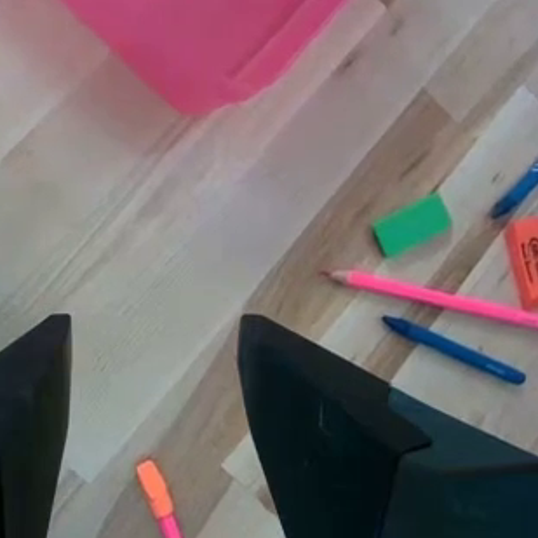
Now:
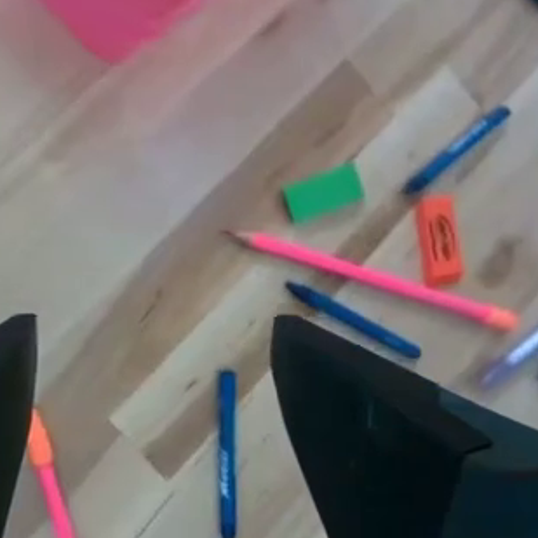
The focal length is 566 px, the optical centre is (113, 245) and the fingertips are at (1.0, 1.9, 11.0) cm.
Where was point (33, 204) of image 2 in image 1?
[133, 262]
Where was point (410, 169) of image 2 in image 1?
[496, 193]
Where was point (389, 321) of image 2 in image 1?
[489, 348]
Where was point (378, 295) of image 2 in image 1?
[475, 322]
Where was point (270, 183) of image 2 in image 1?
[359, 220]
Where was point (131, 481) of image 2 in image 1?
[247, 525]
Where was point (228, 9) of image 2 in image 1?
[305, 53]
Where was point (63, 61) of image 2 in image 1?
[152, 119]
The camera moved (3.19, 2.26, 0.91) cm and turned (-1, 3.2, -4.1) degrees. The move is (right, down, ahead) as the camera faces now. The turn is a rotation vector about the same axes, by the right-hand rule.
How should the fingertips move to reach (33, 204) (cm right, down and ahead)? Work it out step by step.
Match in image 1: (133, 262)
Lens distortion: small
With the camera's turn undone = (133, 262) rotated by (1, -3.2, 4.1) degrees = (100, 252)
Shift in x = 100 - 33 = 67 px
Pixels from centre = 100 - 113 = -13 px
Depth = (focal length * move right - pixels from centre * move ahead) / shift = (566 * 3.19 - (-13) * 0.91) / 67 = (1805.54 - (-11.83)) / 67 = 1817.37 / 67 = 27.1 cm
Right of the camera = (x - centre x) * depth / focal length = (33 - 113) * 27.1 / 566 = -3.8 cm
Down from the camera = (y - centre y) * depth / focal length = (204 - 245) * 27.1 / 566 = -2.0 cm
From the fingertips = (right, down, depth) - fingertips = (-3.8, -2.0, 27.1) - (1.0, 1.9, 11.0) = (-4.8, -3.9, 16.1) cm
Would closing now pinch that exact spot? no
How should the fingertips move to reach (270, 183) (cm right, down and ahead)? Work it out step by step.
Match in image 1: (359, 220)
Lens distortion: small
With the camera's turn undone = (359, 220) rotated by (1, -3.2, 4.1) degrees = (324, 227)
Shift in x = 324 - 270 = 54 px
Pixels from centre = 324 - 113 = 211 px
Depth = (focal length * move right - pixels from centre * move ahead) / shift = (566 * 3.19 - 211 * 0.91) / 54 = (1805.54 - 192.01) / 54 = 1613.53 / 54 = 29.9 cm
Right of the camera = (x - centre x) * depth / focal length = (270 - 113) * 29.9 / 566 = 8.3 cm
Down from the camera = (y - centre y) * depth / focal length = (183 - 245) * 29.9 / 566 = -3.3 cm
From the fingertips = (right, down, depth) - fingertips = (8.3, -3.3, 29.9) - (1.0, 1.9, 11.0) = (7.3, -5.2, 18.9) cm
Would closing now pinch that exact spot? no
